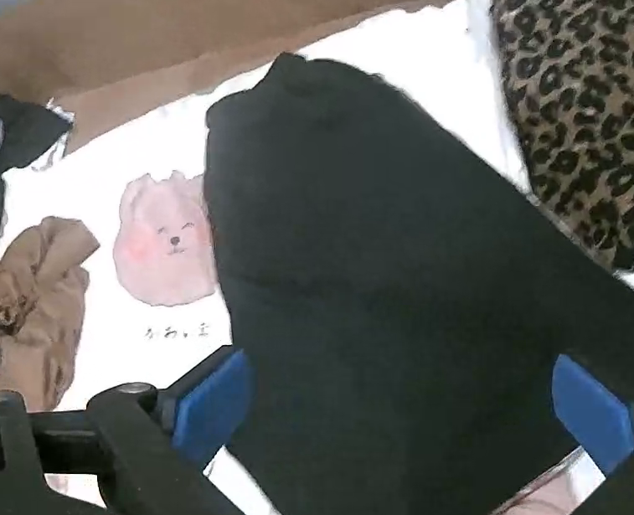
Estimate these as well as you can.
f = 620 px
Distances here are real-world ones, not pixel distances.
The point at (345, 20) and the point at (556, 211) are 15.6 inches apart.
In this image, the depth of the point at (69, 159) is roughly 36.1 inches.
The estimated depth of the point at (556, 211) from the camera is 20.2 inches.
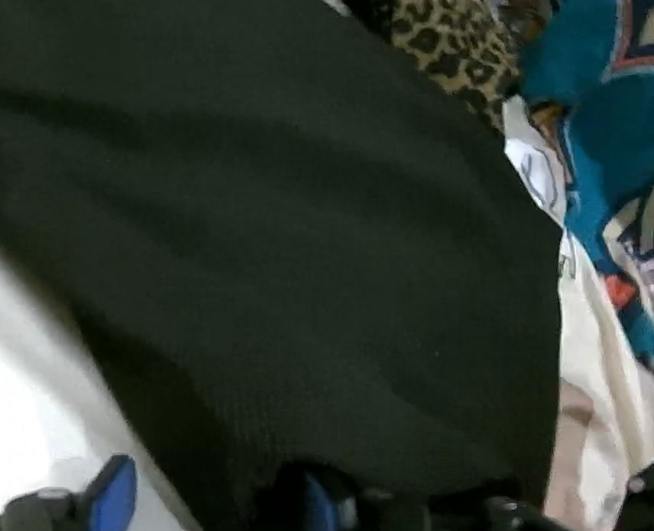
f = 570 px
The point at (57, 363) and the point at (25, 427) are 0.9 inches apart.
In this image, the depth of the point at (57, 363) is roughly 5.9 inches.
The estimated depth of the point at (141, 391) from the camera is 6.2 inches.
